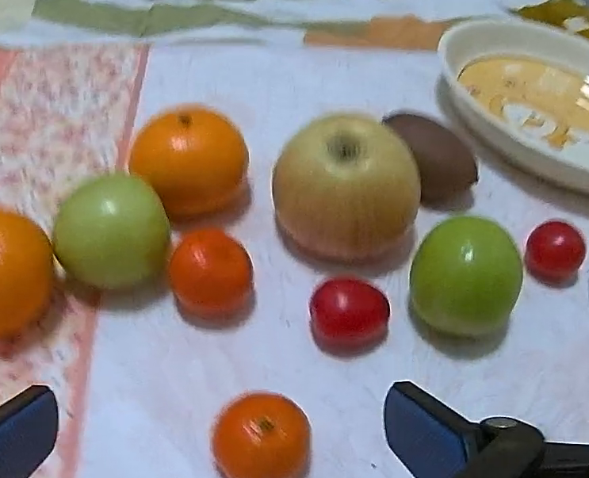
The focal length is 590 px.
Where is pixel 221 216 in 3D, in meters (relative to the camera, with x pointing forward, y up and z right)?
(0.310, 0.012, -0.038)

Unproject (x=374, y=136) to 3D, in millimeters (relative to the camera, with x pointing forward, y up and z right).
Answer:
(273, 48, 38)

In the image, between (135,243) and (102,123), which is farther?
(102,123)

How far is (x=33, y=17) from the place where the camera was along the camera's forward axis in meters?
0.80

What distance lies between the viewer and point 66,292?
0.27 m

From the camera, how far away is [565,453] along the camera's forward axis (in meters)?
0.09

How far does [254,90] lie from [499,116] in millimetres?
171

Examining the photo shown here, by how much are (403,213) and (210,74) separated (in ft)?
0.65

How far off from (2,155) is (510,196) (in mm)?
311

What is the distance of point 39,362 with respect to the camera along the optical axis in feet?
0.79

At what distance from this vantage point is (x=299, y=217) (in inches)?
10.77

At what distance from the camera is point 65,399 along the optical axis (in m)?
0.23

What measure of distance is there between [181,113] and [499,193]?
19.1cm

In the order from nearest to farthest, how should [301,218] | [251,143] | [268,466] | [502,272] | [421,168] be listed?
[268,466], [502,272], [301,218], [421,168], [251,143]

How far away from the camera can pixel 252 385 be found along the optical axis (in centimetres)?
24.4

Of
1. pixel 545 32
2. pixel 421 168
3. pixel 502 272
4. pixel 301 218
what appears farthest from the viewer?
pixel 545 32

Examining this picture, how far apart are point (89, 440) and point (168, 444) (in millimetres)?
33

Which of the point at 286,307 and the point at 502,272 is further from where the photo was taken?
the point at 286,307

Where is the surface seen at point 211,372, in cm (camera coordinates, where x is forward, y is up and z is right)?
(24.7, -5.7, -3.5)

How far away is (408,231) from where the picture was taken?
31.4cm

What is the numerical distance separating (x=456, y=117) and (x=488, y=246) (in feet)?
0.56

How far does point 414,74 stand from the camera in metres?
0.43
